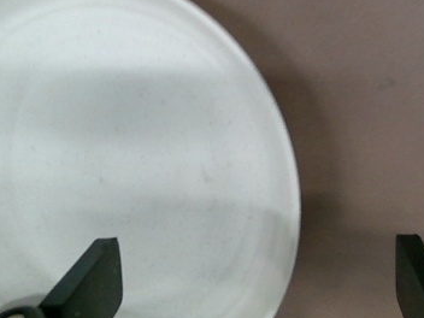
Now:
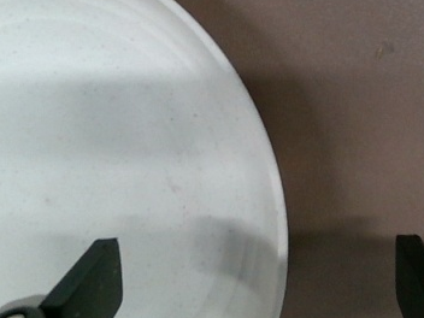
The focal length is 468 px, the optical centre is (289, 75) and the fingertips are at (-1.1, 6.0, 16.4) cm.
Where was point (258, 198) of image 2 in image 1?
[276, 192]
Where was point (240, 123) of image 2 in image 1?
[267, 132]
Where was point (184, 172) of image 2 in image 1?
[217, 167]
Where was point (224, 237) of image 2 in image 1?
[245, 222]
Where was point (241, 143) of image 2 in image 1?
[266, 148]
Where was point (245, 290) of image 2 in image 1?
[259, 265]
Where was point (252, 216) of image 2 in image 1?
[270, 207]
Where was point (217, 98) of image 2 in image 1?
[250, 109]
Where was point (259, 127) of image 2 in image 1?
[284, 136]
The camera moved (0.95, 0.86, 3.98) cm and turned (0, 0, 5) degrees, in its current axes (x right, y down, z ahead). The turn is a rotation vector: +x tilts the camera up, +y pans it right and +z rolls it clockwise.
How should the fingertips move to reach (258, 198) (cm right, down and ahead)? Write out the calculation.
Match in image 1: (276, 192)
Lens distortion: small
Corrected for the turn = (276, 192) rotated by (0, 0, -5) degrees = (286, 193)
Shift in x = 286 - 258 = 28 px
Pixels from centre = 286 - 289 = -3 px
Depth = (focal length * move right - pixels from centre * move ahead) / shift = (468 * 0.95 - (-3) * 3.98) / 28 = (444.6 - (-11.94)) / 28 = 456.54 / 28 = 16.3 cm
Right of the camera = (x - centre x) * depth / focal length = (258 - 289) * 16.3 / 468 = -1.1 cm
Down from the camera = (y - centre y) * depth / focal length = (198 - 75) * 16.3 / 468 = 4.3 cm
From the fingertips = (right, down, depth) - fingertips = (-1.1, 4.3, 16.3) - (-1.1, 6.0, 16.4) = (0.0, -1.7, -0.1) cm
Between the fingers? maybe
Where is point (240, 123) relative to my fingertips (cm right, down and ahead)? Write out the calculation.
Match in image 1: (267, 132)
Lens distortion: small
Corrected for the turn = (267, 132) rotated by (0, 0, -5) degrees = (272, 134)
Shift in x = 272 - 240 = 32 px
Pixels from centre = 272 - 289 = -17 px
Depth = (focal length * move right - pixels from centre * move ahead) / shift = (468 * 0.95 - (-17) * 3.98) / 32 = (444.6 - (-67.66)) / 32 = 512.26 / 32 = 16.0 cm
Right of the camera = (x - centre x) * depth / focal length = (240 - 289) * 16.0 / 468 = -1.7 cm
Down from the camera = (y - centre y) * depth / focal length = (123 - 75) * 16.0 / 468 = 1.6 cm
From the fingertips = (right, down, depth) - fingertips = (-1.7, 1.6, 16.0) - (-1.1, 6.0, 16.4) = (-0.6, -4.4, -0.4) cm
Between the fingers? no
